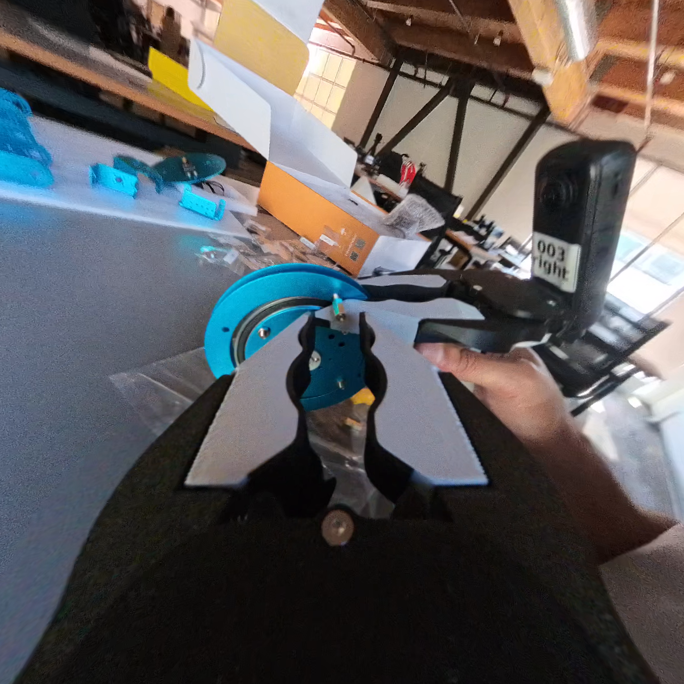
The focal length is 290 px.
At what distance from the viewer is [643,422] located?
373.3 cm

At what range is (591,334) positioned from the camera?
1.831 metres

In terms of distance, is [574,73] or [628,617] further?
[574,73]

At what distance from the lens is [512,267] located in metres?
3.872

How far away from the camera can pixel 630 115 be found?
428.6 cm

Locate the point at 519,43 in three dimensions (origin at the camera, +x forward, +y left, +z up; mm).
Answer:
(4285, -2657, 4460)

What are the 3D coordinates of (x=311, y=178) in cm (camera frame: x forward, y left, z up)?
(69.3, 7.3, 39.5)

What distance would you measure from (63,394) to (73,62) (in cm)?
121.6

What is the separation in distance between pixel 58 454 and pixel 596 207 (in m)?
0.302

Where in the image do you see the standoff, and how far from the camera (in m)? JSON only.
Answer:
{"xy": [337, 309], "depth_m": 0.160}

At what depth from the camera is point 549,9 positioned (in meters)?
3.047

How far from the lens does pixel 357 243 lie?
0.512 meters

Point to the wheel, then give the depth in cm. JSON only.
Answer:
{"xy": [237, 322], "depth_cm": 17.3}

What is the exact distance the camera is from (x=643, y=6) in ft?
10.059

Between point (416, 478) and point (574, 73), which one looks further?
point (574, 73)

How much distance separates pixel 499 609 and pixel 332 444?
19.4cm

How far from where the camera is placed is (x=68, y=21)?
1.405 meters

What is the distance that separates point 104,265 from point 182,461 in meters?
0.283

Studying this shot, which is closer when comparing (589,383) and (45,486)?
(45,486)
